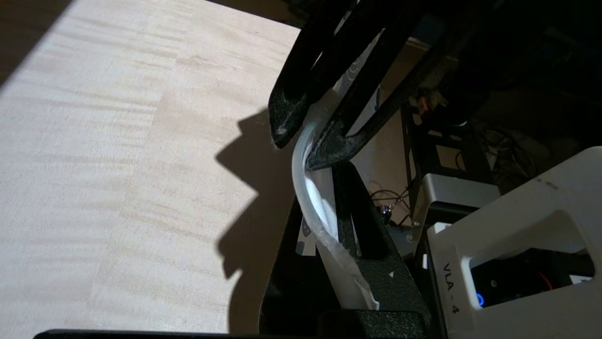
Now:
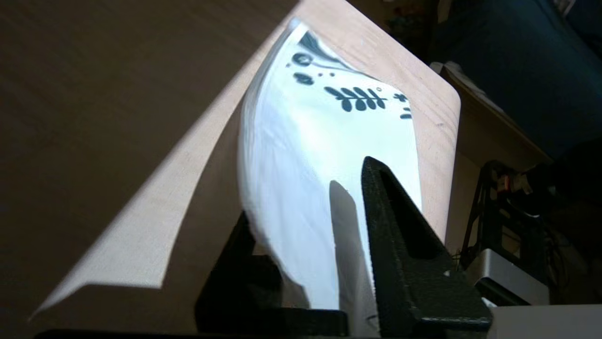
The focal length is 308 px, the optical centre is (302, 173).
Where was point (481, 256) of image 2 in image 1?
[424, 183]
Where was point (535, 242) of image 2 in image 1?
[473, 149]
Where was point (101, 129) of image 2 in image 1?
out of view
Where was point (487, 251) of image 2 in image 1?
[428, 176]
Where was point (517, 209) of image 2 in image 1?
[444, 125]
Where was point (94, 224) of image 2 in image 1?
out of view
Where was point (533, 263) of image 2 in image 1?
[477, 169]
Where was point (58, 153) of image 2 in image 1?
out of view
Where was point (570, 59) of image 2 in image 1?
out of view
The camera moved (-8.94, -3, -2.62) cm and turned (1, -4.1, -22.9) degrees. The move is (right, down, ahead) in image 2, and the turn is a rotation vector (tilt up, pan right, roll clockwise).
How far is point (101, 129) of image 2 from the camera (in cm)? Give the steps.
In image 1: out of view, so can't triangulate
Estimated depth: about 15.3 cm
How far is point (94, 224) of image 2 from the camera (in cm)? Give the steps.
In image 1: out of view, so can't triangulate
Estimated depth: about 13.6 cm
